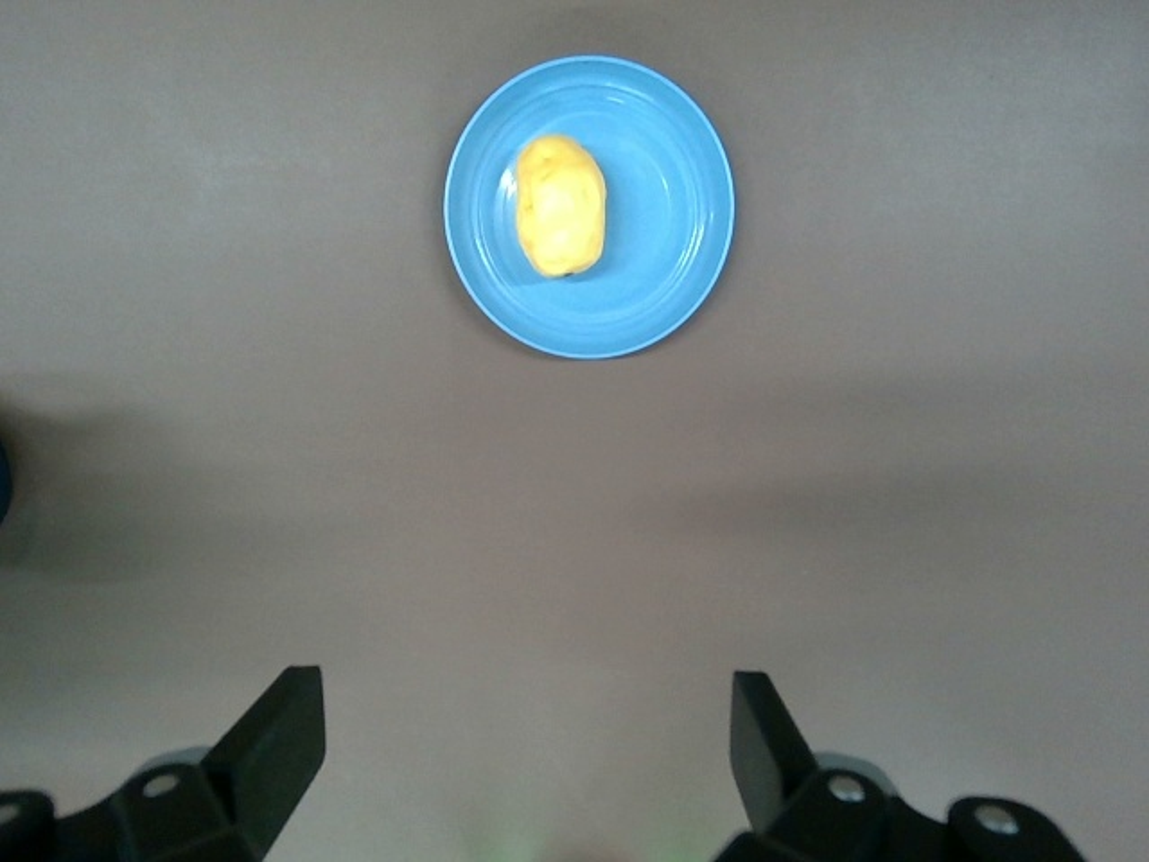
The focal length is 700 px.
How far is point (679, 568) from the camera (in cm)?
57.1
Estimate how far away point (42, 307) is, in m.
0.515
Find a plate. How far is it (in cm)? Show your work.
Pixel: (656, 148)
Endpoints: (588, 56), (588, 358)
Size in pixels = 358 - 56 = 302 px
Real size ≈ 20.3 cm
Depth = focal length × real size / size in pixels = 700 × 20.3 / 302 = 47.1 cm
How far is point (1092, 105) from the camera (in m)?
0.483
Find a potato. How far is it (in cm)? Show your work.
Pixel: (561, 211)
Endpoints: (558, 276), (563, 137)
Size in pixels = √((563 - 558)² + (276 - 137)²) = 139 px
Real size ≈ 8.8 cm
Depth = focal length × real size / size in pixels = 700 × 8.8 / 139 = 44.3 cm
